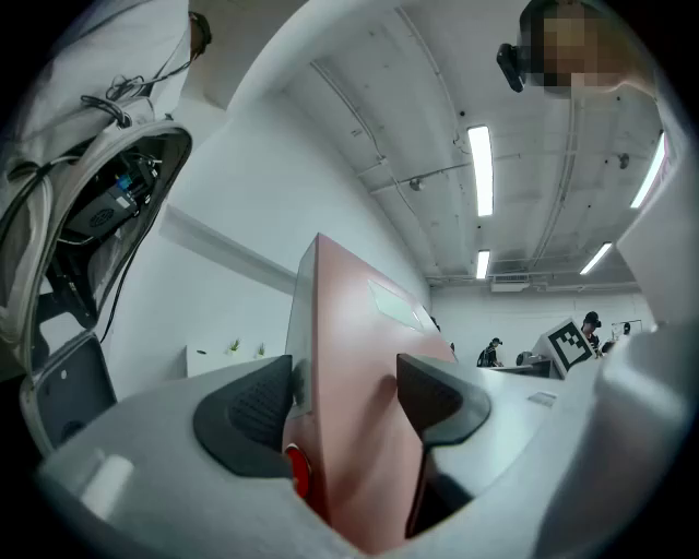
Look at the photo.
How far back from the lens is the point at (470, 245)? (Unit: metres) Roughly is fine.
3.3 meters
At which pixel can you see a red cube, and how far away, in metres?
can't see any red cube
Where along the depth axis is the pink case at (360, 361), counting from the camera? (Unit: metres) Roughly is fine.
0.1 meters
